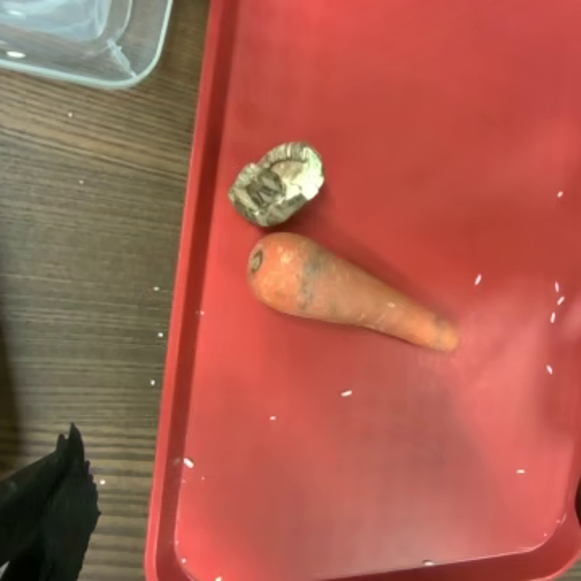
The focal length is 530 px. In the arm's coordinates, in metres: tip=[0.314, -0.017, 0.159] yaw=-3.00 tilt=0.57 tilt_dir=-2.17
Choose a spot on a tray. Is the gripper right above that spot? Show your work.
Tray: pixel (470, 105)
Spot straight below the gripper: (193, 344)
Offset right in the picture ~ 0.159 m
Offset up in the picture ~ 0.134 m
Picture right, in the arm's axes = (cos(yaw), sin(yaw)) = (cos(-3.00), sin(-3.00)) = (-0.990, -0.141)
Picture up, in the arm's axes = (-sin(yaw), cos(yaw)) = (0.141, -0.990)
Move = offset right * picture right + offset up * picture up = 0.159 * (-0.990, -0.141) + 0.134 * (0.141, -0.990) = (-0.139, -0.155) m
New position = tip + move = (0.314, -0.017) + (-0.139, -0.155) = (0.175, -0.172) m
Length of the move = sqrt((-0.139)**2 + (-0.155)**2) = 0.208 m
Lined up (within 0.02 m)? 0.208 >= 0.02, so no
